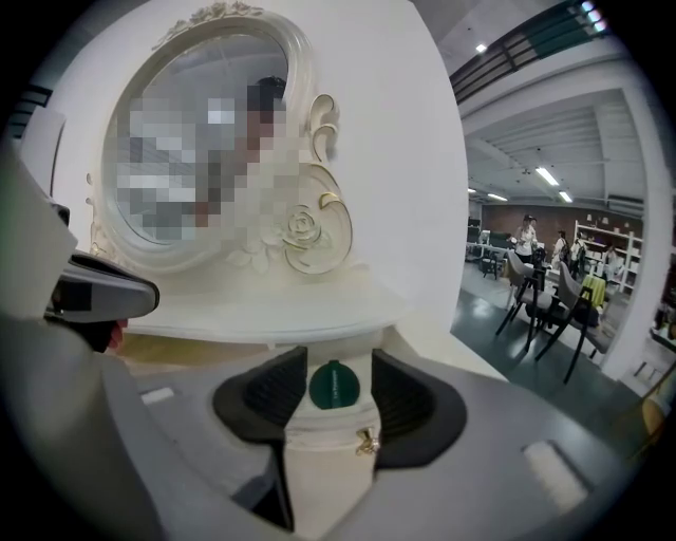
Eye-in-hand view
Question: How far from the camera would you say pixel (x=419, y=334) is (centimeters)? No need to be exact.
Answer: 17 centimeters

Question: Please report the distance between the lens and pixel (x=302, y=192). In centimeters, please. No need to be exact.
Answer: 23 centimeters

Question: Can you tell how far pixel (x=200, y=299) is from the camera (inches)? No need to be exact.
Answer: 9 inches

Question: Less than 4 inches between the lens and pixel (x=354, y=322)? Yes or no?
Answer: no

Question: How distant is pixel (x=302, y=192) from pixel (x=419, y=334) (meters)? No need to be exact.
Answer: 0.25 meters

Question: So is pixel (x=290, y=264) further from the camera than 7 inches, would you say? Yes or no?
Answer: yes

